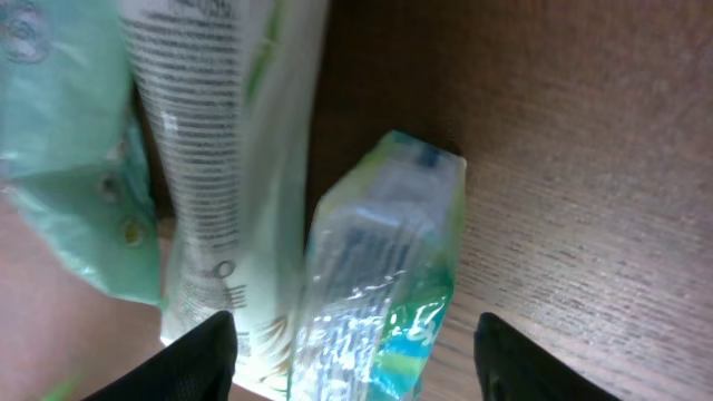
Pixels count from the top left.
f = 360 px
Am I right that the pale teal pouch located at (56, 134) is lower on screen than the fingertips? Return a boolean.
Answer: False.
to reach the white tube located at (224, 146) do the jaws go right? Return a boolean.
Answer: false
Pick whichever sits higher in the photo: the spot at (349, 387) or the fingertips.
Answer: The fingertips are higher in the photo.
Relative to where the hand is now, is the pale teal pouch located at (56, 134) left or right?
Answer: I'd say left.
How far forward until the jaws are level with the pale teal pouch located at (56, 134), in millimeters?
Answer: The pale teal pouch located at (56, 134) is 26 millimeters ahead.
